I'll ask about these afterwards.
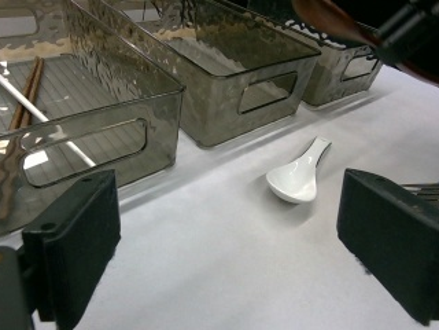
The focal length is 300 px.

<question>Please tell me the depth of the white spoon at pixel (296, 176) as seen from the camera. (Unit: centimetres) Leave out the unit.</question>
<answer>26.6</answer>
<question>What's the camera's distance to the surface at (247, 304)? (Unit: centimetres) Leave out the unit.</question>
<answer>18.4</answer>
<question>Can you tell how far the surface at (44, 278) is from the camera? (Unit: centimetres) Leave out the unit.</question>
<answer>6.3</answer>
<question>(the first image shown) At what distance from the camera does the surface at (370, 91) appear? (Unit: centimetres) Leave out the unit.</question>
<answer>45.8</answer>
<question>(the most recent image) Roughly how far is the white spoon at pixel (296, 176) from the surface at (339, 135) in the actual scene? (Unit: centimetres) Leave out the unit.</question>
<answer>11.8</answer>
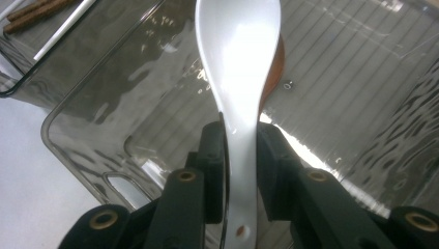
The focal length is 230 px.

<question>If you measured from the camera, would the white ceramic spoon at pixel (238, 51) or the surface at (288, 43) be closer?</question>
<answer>white ceramic spoon at pixel (238, 51)</answer>
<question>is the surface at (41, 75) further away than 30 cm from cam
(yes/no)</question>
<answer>No</answer>
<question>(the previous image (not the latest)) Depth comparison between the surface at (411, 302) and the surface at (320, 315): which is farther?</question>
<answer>surface at (320, 315)</answer>
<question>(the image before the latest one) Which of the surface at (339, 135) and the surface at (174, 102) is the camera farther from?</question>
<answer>surface at (339, 135)</answer>
